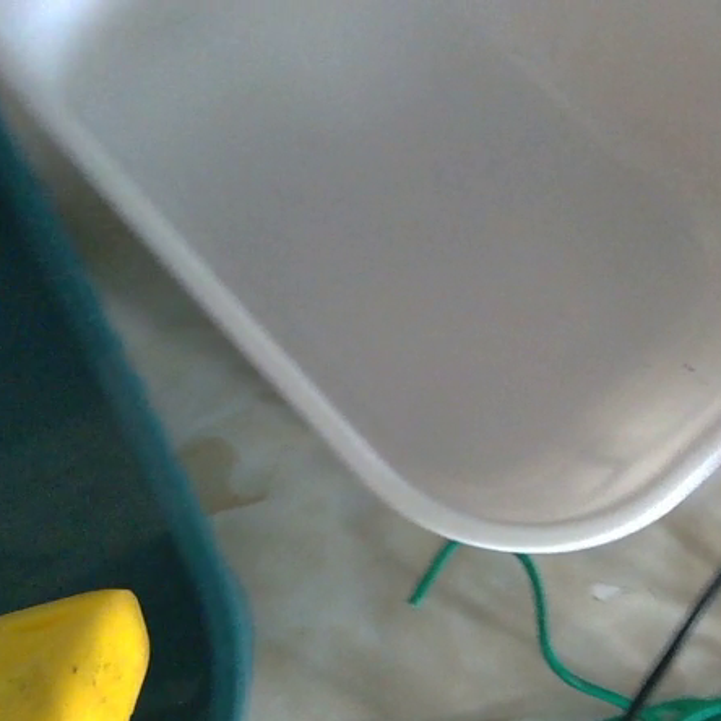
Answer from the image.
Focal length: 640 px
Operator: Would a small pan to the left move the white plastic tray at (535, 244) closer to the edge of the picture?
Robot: Yes
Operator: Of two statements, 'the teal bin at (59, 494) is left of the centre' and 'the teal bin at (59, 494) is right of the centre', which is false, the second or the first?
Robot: The second
